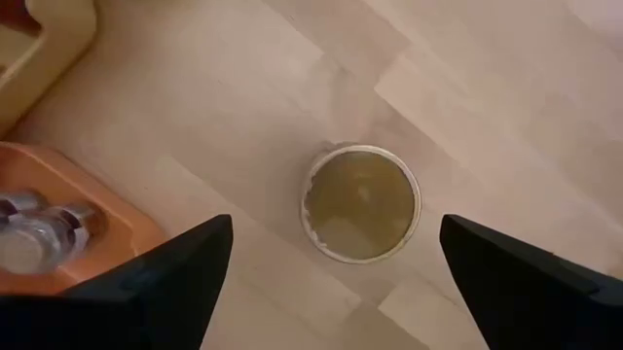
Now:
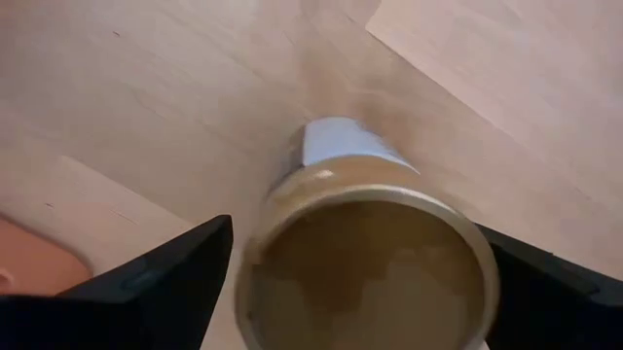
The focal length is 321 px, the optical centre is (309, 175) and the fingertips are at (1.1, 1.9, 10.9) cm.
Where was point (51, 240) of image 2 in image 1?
[141, 213]
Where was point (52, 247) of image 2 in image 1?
[144, 217]
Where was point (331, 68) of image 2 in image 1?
[350, 112]
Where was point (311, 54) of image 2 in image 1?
[339, 104]
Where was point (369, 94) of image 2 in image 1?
[373, 129]
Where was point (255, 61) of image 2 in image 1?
[302, 104]
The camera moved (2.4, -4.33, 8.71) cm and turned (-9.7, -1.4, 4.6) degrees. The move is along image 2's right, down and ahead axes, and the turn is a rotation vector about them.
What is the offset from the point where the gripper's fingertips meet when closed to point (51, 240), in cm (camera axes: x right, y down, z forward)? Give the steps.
Same point in image 1: (141, 213)
Lens distortion: small
Corrected for the turn = (141, 213) rotated by (9.7, 1.4, -4.6) degrees = (154, 171)
Disparity in x = 154 − 51 = 103 px
Pixels from centre = 154 − 309 = -155 px
Depth = (focal length × move right − pixels from centre × move ahead) / disparity = (321 × 2.4 − (-155) × 8.71) / 103 = (770.4 − (-1350.05)) / 103 = 2120.45 / 103 = 20.6 cm
Right of the camera ≈ -16.8 cm
Down from the camera ≈ 4.3 cm
Offset = (right, down, depth) − fingertips = (-16.8, 4.3, 20.6) − (1.1, 1.9, 10.9) = (-17.9, 2.4, 9.7) cm
Between the fingers? no
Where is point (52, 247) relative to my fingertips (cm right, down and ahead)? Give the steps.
Same point in image 1: (144, 217)
Lens distortion: small
Corrected for the turn = (144, 217) rotated by (9.7, 1.4, -4.6) degrees = (157, 175)
Disparity in x = 157 − 52 = 105 px
Pixels from centre = 157 − 309 = -152 px
Depth = (focal length × move right − pixels from centre × move ahead) / disparity = (321 × 2.4 − (-152) × 8.71) / 105 = (770.4 − (-1323.92)) / 105 = 2094.32 / 105 = 19.9 cm
Right of the camera ≈ -16.2 cm
Down from the camera ≈ 4.5 cm
Offset = (right, down, depth) − fingertips = (-16.2, 4.5, 19.9) − (1.1, 1.9, 10.9) = (-17.3, 2.6, 9.0) cm
Between the fingers? no
